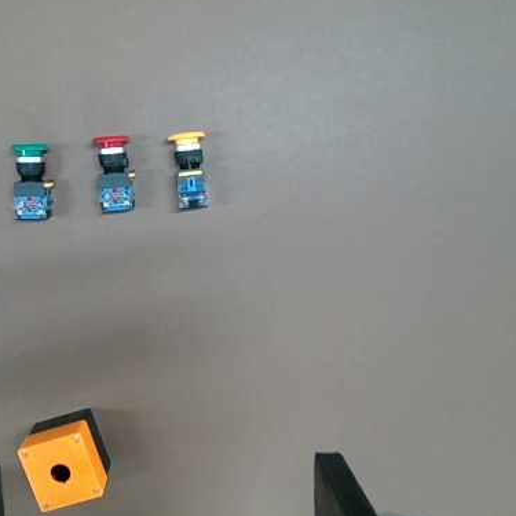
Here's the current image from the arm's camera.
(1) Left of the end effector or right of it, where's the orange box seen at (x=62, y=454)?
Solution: left
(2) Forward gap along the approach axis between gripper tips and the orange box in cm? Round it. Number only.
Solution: 39
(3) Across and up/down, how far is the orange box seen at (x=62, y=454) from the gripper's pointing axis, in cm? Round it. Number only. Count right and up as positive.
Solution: -12, -18
